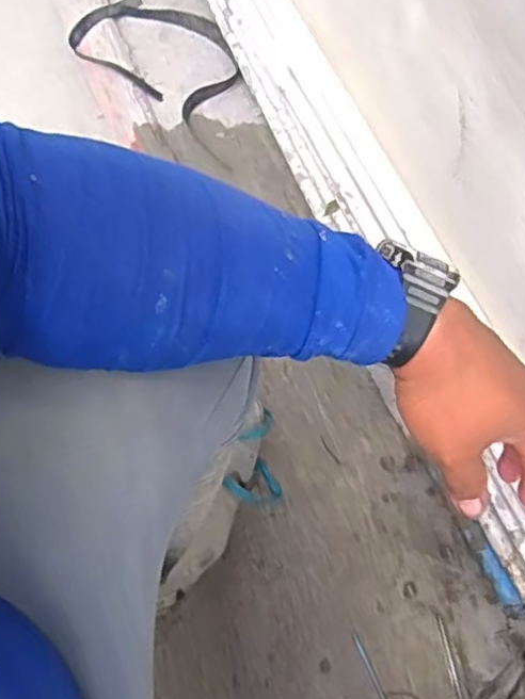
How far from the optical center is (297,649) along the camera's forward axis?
756 millimetres

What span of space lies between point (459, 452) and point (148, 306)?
196 mm

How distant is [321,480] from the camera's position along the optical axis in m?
0.84

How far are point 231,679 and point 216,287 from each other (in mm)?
590

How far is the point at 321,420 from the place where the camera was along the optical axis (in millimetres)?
881

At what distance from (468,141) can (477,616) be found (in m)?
0.53

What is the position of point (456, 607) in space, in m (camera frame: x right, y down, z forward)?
(0.224, 0.302, 0.782)

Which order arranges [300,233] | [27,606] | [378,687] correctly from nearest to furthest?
1. [300,233]
2. [27,606]
3. [378,687]

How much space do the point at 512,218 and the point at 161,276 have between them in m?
0.35

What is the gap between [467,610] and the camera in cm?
78.1

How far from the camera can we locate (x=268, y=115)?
37.72 inches

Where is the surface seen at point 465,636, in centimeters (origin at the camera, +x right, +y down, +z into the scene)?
(23.2, 33.1, 77.2)

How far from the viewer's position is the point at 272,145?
1.04 m

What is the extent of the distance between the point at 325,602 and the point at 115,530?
0.46m

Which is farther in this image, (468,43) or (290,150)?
(290,150)

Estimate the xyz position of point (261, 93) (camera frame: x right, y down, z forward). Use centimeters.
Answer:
(-0.3, -36.2, 95.8)

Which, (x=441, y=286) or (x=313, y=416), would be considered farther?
(x=313, y=416)

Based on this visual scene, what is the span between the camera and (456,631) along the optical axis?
77.4 cm

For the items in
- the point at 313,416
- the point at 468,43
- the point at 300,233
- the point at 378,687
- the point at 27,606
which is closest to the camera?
the point at 300,233

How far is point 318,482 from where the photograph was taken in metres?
0.84

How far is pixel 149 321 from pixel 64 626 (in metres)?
0.20

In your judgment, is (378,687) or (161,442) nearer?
(161,442)

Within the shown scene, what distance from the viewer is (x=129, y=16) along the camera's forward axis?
3.614 feet
